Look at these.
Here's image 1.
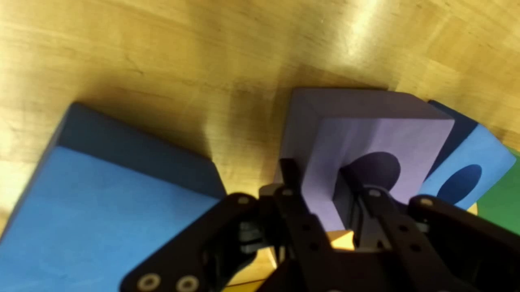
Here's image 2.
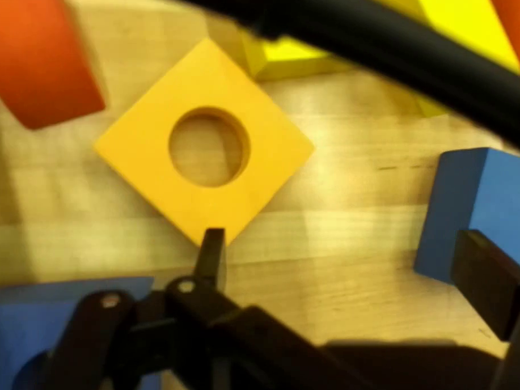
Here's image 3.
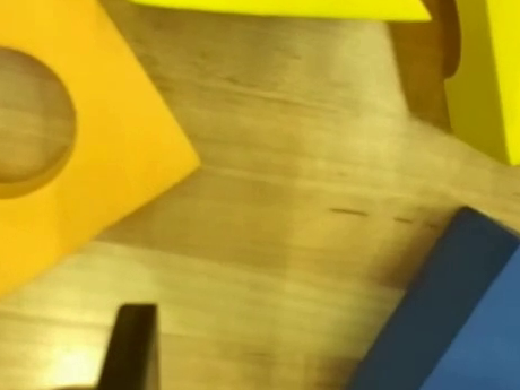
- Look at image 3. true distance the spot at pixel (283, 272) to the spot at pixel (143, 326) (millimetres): 124
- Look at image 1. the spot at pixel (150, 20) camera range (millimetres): 127
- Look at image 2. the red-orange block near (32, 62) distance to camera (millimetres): 168
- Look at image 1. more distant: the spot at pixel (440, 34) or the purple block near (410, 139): spot at pixel (440, 34)
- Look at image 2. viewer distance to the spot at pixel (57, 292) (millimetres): 184
